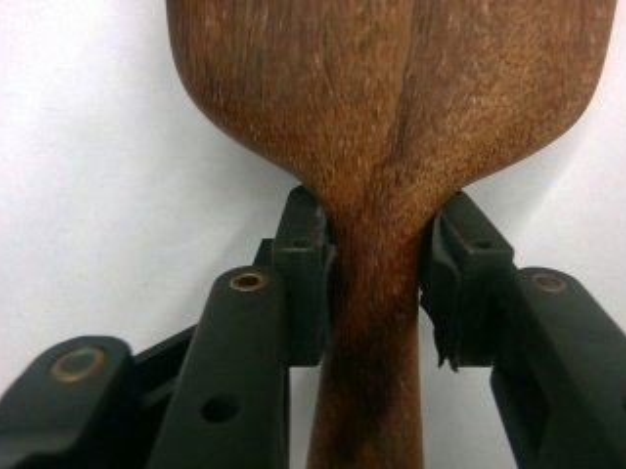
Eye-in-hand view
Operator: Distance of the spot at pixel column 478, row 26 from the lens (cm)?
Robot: 6.8 centimetres
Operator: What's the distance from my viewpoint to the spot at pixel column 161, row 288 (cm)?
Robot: 11.3 centimetres
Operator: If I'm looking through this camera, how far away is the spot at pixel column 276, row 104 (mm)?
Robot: 72 millimetres
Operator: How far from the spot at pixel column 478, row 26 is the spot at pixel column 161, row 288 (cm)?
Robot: 9.3 centimetres
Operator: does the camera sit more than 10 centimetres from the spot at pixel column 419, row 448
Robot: No
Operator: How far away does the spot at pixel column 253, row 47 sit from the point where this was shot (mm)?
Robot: 69 millimetres
